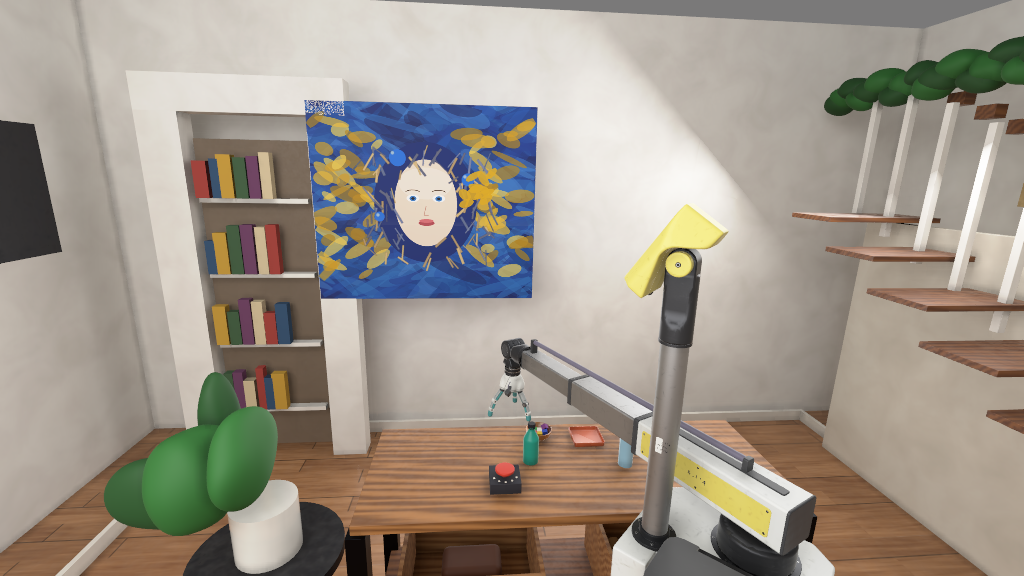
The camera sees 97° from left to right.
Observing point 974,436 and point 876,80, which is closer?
point 974,436

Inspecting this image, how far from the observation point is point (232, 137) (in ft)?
10.718

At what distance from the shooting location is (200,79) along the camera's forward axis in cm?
276.5

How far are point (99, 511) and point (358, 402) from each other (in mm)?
1609

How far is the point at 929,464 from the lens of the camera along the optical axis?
2810 mm

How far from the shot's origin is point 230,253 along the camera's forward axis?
119.44 inches

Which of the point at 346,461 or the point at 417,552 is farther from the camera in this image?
the point at 346,461

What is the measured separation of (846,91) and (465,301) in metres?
3.076

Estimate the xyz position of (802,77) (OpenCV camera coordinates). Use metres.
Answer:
(2.217, -1.606, 3.504)

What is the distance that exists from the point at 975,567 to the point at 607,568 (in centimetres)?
228.0

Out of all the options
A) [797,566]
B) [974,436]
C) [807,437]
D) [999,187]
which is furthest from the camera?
[807,437]

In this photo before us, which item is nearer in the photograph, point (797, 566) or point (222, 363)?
point (797, 566)

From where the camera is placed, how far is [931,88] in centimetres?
256.4

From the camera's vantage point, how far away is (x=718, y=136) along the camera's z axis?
3.558 metres

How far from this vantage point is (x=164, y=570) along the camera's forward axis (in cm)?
242.6

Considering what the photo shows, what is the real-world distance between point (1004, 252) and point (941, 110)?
1565mm

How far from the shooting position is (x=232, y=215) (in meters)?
3.063

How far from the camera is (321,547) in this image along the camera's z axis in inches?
71.48

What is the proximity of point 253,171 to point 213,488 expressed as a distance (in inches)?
85.13

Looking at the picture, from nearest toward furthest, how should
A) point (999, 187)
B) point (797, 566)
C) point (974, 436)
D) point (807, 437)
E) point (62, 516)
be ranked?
1. point (797, 566)
2. point (974, 436)
3. point (62, 516)
4. point (999, 187)
5. point (807, 437)

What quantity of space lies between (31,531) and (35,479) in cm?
28.7

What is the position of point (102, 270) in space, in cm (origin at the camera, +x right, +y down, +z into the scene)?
(-286.4, -12.2, 321.2)

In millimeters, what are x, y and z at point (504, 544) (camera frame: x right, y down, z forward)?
(-37, 1273, 2279)
